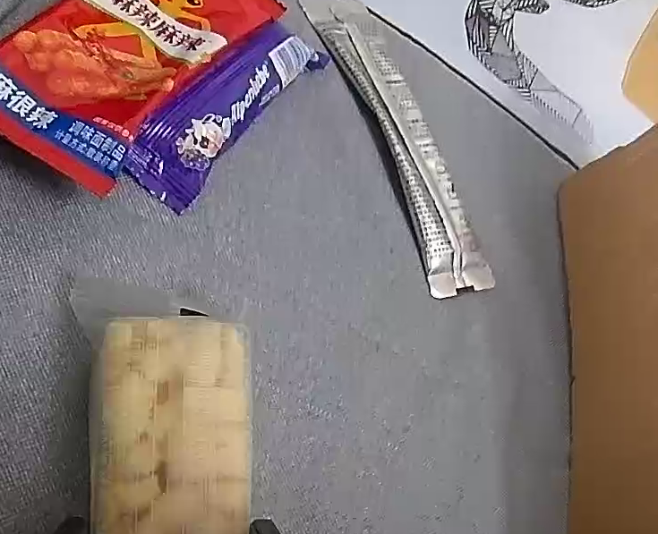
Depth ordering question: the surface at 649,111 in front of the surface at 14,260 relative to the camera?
No
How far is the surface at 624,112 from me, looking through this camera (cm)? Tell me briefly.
Somewhere near 49.6 centimeters.
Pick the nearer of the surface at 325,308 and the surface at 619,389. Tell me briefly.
The surface at 325,308 is in front.
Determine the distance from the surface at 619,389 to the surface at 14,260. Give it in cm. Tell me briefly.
Just about 25.7 centimeters.
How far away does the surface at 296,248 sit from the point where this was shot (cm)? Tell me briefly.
24.6 centimeters, roughly.
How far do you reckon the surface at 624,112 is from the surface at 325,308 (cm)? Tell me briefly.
The distance is about 38.2 centimeters.
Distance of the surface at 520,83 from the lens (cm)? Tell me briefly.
I'd say 42.8 centimeters.
